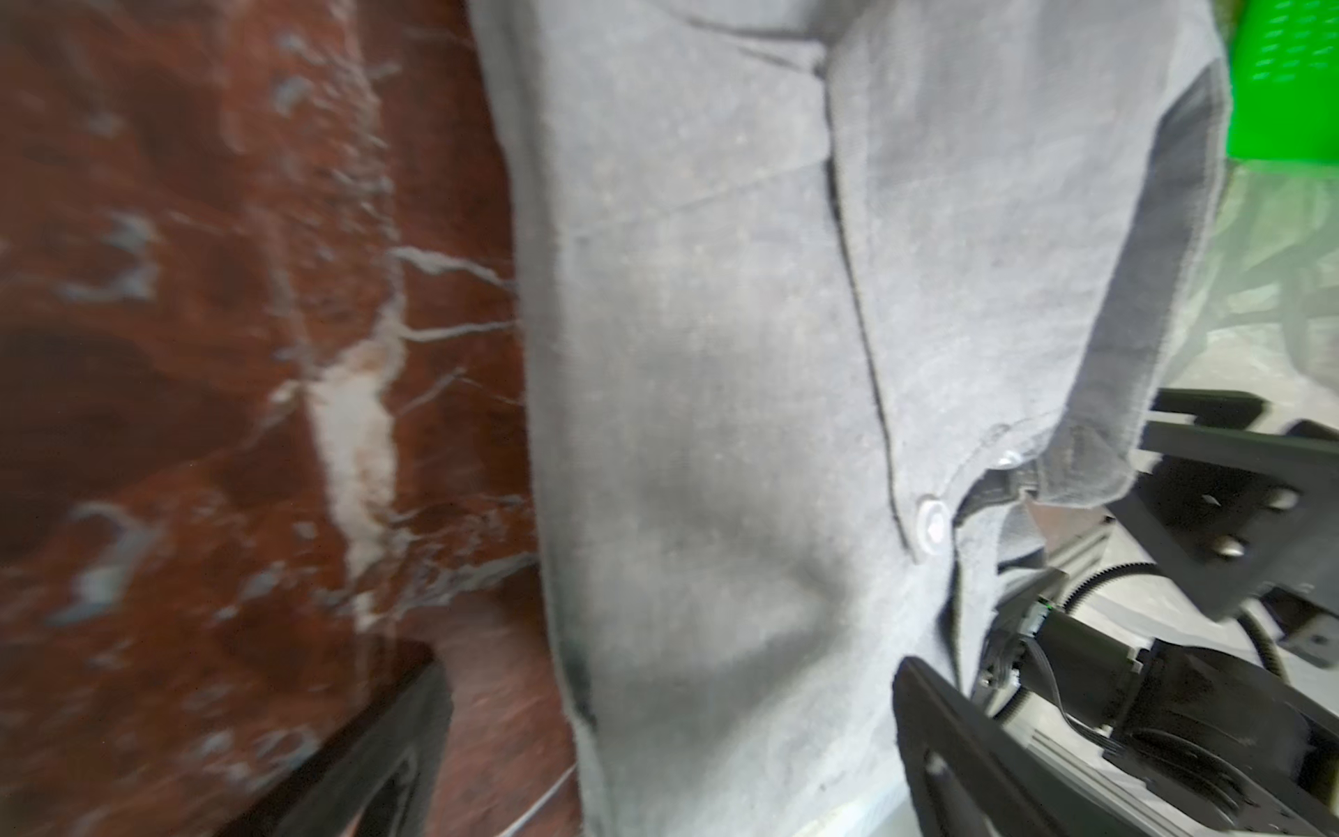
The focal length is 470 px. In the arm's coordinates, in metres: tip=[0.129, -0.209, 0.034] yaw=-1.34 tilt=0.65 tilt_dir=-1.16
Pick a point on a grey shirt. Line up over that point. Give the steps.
Grey shirt: at (862, 216)
Where the gripper would land: (593, 605)
Gap right in the image ≈ 0.039 m
Gap up in the image ≈ 0.082 m
Image right, in the arm's axes = (cos(yaw), sin(yaw)) = (cos(-1.34), sin(-1.34)) = (0.229, -0.973)
Image up, in the arm's axes = (-sin(yaw), cos(yaw)) = (0.973, 0.229)
Move = gap right * image right + gap up * image up = 0.039 * (0.229, -0.973) + 0.082 * (0.973, 0.229) = (0.089, -0.019) m
Goal = tip + move = (0.129, -0.209) + (0.089, -0.019) = (0.218, -0.228) m
Length of the move = sqrt(0.089^2 + (-0.019)^2) = 0.091 m
Lined up already (within 0.02 m)? 0.091 >= 0.02, so no
